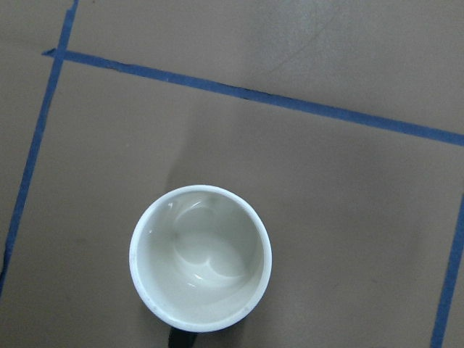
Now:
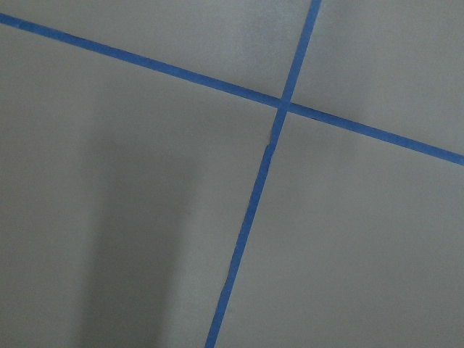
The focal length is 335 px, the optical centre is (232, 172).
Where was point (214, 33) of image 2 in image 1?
[390, 68]
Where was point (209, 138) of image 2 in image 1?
[393, 189]
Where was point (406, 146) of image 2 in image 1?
out of view
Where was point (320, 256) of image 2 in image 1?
out of view
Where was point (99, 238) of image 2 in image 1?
[270, 314]
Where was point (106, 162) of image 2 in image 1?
[273, 223]
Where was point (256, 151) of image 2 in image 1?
[452, 202]
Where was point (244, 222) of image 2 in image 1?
[445, 289]
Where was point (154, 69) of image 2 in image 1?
[321, 115]
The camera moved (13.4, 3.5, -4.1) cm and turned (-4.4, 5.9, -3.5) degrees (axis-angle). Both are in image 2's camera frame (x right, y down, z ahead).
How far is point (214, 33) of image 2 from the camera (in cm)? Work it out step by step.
Match in image 1: (390, 68)
Lens distortion: small
Without the rotation = (390, 68) rotated by (4.4, -5.9, 3.5) degrees = (360, 53)
Parallax in x = 360 - 214 = 146 px
Pixels from centre = 360 - 232 = 128 px
Depth = (focal length * move right - pixels from centre * move ahead) / parallax = (335 * 13.4 - 128 * (-4.1)) / 146 = (4489 - (-524.8)) / 146 = 5013.8 / 146 = 34.3 cm
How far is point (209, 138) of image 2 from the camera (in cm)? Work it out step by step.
Match in image 1: (393, 189)
Lens distortion: small
Without the rotation = (393, 189) rotated by (4.4, -5.9, 3.5) degrees = (352, 171)
Parallax in x = 352 - 209 = 143 px
Pixels from centre = 352 - 232 = 120 px
Depth = (focal length * move right - pixels from centre * move ahead) / parallax = (335 * 13.4 - 120 * (-4.1)) / 143 = (4489 - (-492)) / 143 = 4981 / 143 = 34.8 cm
